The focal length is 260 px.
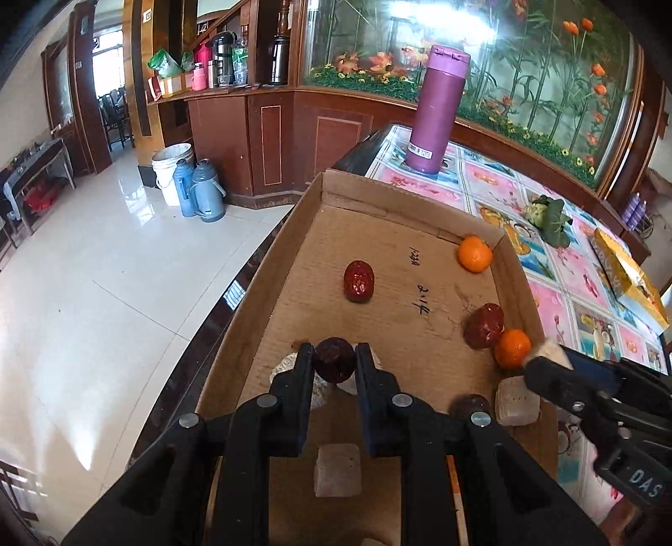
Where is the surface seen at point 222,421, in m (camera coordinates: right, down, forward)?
(-0.038, 0.047, 0.072)

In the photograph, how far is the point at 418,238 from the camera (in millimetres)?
241

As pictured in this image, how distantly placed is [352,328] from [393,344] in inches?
1.17

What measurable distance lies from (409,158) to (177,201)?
63.52 inches

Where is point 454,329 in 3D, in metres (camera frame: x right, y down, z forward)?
(0.091, 0.035, 0.179)

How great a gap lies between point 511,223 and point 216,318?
1.304ft

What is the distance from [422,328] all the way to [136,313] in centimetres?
128.5

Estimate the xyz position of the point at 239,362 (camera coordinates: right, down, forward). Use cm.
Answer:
(-5.4, 4.5, 13.4)

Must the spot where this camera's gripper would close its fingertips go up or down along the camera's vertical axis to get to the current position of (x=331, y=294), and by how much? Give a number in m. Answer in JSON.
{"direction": "up", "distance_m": 0.026}

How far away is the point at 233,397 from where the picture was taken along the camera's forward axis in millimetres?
126

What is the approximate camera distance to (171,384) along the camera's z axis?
0.462ft

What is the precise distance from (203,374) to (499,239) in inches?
11.58

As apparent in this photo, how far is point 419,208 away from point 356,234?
7.0cm

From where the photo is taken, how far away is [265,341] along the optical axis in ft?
0.51

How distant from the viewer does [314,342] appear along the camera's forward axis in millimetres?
159

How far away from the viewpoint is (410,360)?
15.9 centimetres

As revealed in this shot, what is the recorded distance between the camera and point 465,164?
0.42 meters

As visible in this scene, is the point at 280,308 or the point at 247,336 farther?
the point at 280,308

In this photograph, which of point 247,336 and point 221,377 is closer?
point 221,377

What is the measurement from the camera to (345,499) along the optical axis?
0.332 feet

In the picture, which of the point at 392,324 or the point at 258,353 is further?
the point at 392,324

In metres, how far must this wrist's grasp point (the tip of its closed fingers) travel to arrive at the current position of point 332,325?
0.04

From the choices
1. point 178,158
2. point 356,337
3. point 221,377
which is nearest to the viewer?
point 221,377

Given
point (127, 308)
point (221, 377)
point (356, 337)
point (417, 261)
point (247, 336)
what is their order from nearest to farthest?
point (221, 377) → point (247, 336) → point (356, 337) → point (417, 261) → point (127, 308)

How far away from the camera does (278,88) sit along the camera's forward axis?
39.10 inches

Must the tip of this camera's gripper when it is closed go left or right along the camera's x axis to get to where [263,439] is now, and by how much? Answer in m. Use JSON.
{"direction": "left", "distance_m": 0.021}

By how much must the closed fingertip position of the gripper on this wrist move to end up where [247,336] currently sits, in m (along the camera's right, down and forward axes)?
(-0.051, -0.004, 0.012)
